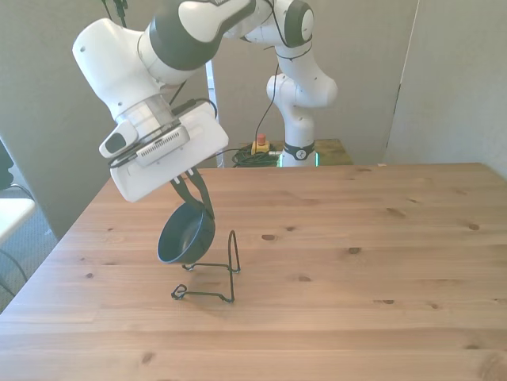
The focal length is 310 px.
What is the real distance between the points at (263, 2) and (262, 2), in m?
0.003
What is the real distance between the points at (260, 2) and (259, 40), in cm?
15.1
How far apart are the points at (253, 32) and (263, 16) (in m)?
0.114
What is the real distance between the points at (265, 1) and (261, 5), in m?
0.018
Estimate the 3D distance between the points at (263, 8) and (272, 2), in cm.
4.9
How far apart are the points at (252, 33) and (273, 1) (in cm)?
10.8
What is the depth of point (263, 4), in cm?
65.9
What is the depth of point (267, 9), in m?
0.683
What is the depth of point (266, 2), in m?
0.668
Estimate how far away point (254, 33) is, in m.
0.791
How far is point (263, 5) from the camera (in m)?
0.660
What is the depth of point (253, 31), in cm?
78.7
